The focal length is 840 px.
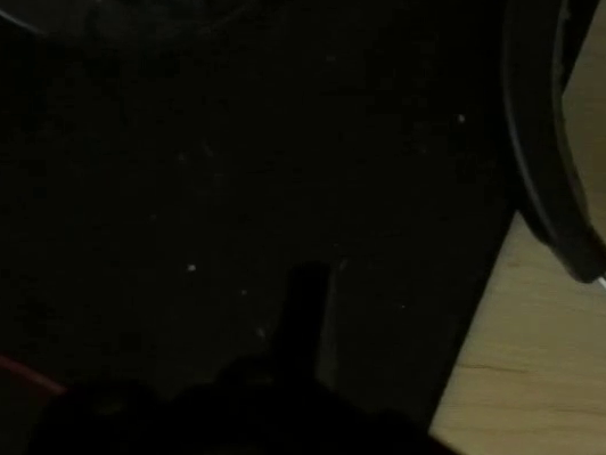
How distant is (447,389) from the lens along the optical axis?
307mm

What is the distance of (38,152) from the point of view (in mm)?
270

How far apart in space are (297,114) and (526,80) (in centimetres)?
7.9

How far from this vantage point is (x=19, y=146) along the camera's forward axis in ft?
0.883

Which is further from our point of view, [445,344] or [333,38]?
[445,344]

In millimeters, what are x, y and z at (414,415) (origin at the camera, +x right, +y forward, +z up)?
(41, 308, -70)

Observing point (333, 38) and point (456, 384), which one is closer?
point (333, 38)

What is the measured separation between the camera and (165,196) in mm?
277

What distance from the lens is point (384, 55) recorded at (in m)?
0.271

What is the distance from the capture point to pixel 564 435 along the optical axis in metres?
0.317

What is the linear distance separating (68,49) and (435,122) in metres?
0.117

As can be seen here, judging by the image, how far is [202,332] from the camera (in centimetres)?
29.1

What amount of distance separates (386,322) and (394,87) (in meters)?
0.083

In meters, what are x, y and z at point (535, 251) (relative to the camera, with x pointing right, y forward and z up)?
(0.084, 0.295, -0.009)

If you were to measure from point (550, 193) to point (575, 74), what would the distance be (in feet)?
0.224

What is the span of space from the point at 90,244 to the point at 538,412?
17.4 centimetres

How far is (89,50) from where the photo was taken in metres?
0.263

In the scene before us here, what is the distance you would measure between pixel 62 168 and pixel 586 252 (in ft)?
0.534

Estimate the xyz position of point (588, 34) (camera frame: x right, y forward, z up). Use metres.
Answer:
(0.098, 0.276, 0.066)

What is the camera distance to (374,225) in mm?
287

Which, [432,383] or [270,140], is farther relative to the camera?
[432,383]
